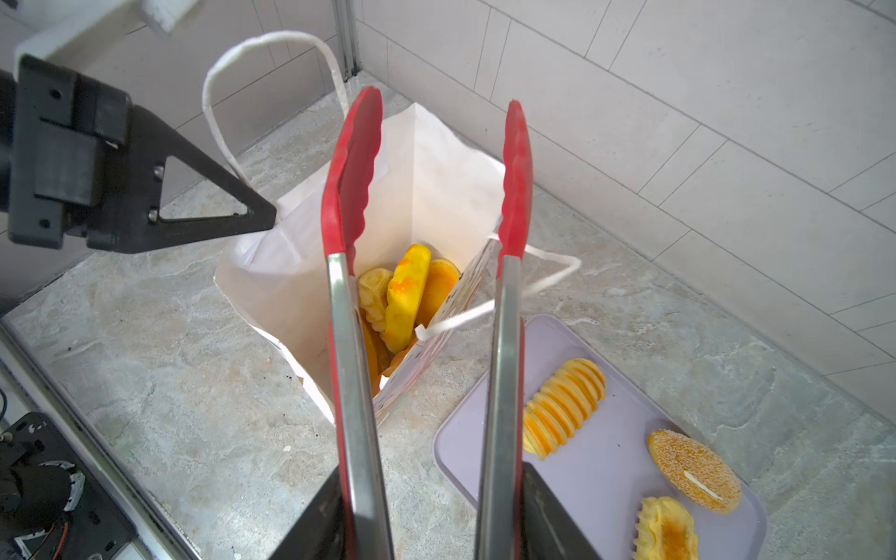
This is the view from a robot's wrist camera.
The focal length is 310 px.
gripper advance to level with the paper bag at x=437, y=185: 26.0 cm.
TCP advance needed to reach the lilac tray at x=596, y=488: 19.9 cm.
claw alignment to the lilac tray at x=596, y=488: 21.8 cm to the right, then 29.8 cm down.
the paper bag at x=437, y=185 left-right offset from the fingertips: 0.9 cm to the right.
